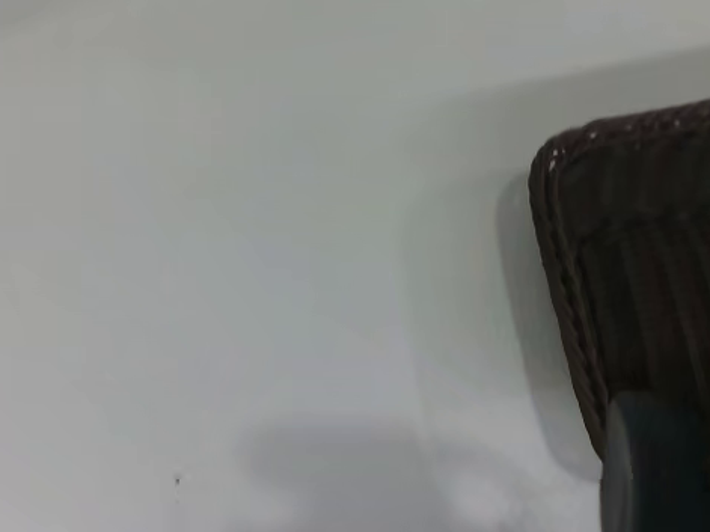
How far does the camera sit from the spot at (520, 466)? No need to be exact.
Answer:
Maybe 56 centimetres.
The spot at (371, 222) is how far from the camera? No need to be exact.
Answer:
Roughly 60 centimetres from the viewpoint.
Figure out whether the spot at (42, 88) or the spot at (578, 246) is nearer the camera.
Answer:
Should be the spot at (578, 246).
